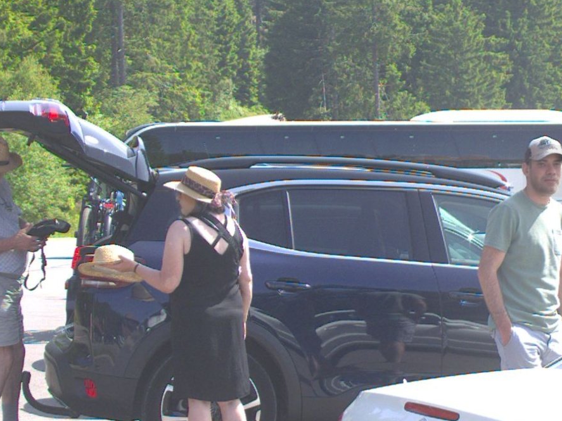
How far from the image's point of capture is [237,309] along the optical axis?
10547 mm

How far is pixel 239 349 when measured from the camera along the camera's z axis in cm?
1055

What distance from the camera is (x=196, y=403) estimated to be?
10.5m

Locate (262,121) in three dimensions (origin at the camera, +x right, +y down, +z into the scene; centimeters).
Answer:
(-45, -220, 5438)

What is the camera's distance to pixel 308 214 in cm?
1154

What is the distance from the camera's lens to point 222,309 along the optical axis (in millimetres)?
10517

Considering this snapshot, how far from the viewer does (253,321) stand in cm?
1059

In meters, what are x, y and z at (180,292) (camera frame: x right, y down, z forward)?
(-0.48, 0.39, 10.46)

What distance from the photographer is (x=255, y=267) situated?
10594 mm

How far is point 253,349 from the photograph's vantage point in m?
10.6

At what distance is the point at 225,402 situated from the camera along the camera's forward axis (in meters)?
10.5

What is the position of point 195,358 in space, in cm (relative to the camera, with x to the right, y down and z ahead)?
(-41, 71, 1052)
